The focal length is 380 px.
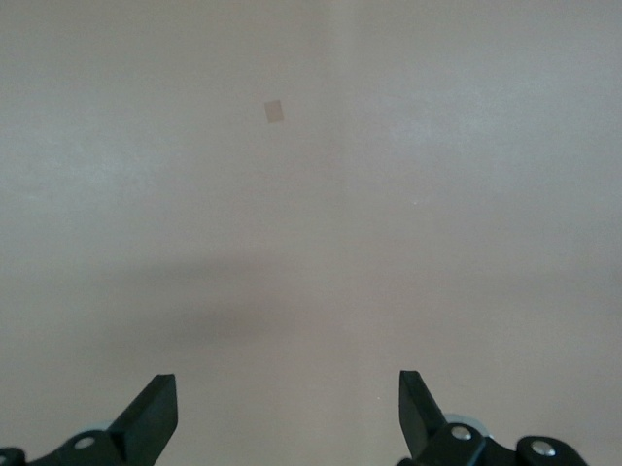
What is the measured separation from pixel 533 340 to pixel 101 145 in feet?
2.348

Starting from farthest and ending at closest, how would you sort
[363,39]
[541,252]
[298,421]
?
1. [298,421]
2. [541,252]
3. [363,39]

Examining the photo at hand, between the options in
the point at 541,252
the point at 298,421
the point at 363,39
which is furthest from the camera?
the point at 298,421

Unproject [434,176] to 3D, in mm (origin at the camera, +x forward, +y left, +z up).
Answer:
(544, -175, 88)

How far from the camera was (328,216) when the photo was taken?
21.93 inches

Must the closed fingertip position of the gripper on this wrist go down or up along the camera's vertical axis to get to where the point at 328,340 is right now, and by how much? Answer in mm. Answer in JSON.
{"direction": "down", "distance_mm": 99}

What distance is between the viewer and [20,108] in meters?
0.538

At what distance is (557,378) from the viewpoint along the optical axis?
59.1 centimetres

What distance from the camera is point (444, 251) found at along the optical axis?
1.845 feet

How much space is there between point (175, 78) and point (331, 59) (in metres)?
0.222

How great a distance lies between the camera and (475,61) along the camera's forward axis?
518mm

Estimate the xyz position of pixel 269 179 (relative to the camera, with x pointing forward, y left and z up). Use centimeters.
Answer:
(55.0, 6.5, 8.5)

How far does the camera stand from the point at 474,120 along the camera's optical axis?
53.1cm

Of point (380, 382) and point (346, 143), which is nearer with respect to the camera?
point (346, 143)

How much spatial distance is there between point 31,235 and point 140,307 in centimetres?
19.5

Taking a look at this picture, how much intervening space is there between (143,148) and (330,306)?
1.192 feet

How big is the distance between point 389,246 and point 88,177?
1.499 ft

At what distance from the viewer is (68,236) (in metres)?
0.568

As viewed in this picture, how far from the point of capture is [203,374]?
60.1 centimetres

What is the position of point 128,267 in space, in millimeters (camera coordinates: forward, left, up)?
(574, 284, -46)

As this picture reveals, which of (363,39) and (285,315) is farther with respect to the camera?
(285,315)

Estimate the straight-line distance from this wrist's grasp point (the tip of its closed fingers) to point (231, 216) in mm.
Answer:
421

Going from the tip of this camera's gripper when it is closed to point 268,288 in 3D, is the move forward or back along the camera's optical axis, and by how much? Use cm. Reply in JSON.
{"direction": "forward", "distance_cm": 41.2}

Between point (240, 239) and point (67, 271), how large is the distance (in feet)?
0.904

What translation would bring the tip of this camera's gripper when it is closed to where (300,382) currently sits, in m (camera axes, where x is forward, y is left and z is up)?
(0.437, 0.011, -0.170)

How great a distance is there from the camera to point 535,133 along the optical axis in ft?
1.746

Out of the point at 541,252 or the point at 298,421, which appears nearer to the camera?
the point at 541,252
